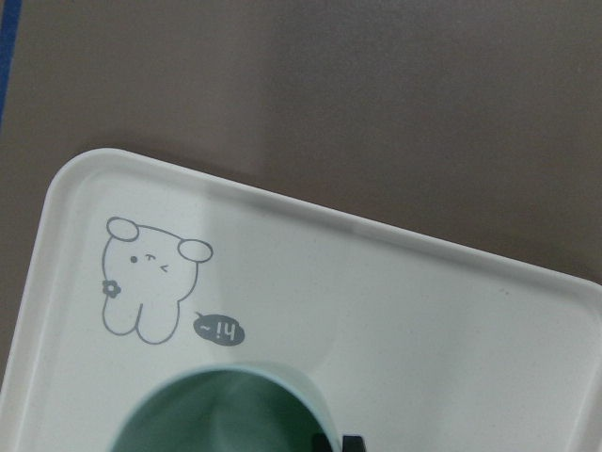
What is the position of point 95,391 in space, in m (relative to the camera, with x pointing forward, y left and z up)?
(0.242, 0.115, -0.093)

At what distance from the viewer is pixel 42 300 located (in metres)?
0.239

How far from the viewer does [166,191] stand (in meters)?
0.232

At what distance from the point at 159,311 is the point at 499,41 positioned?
22.8 centimetres

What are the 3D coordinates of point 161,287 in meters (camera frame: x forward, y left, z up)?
(0.236, 0.076, -0.034)

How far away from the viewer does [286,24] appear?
0.228 m

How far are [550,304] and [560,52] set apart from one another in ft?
0.421

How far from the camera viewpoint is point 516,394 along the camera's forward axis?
22.6 cm

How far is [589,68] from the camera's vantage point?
0.219 m

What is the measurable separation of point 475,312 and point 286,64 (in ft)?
0.533

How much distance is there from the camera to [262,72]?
23.0 cm

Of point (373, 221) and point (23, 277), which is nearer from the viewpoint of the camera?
point (373, 221)

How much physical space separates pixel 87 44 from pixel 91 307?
14.3 centimetres

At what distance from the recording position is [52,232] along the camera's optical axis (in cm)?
23.3

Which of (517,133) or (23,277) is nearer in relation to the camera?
(517,133)

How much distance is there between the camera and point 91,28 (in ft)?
0.769

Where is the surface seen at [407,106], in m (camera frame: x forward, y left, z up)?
(0.226, -0.055, 0.061)

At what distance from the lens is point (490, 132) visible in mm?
224

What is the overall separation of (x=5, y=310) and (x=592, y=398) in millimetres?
322

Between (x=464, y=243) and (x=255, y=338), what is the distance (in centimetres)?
12.2
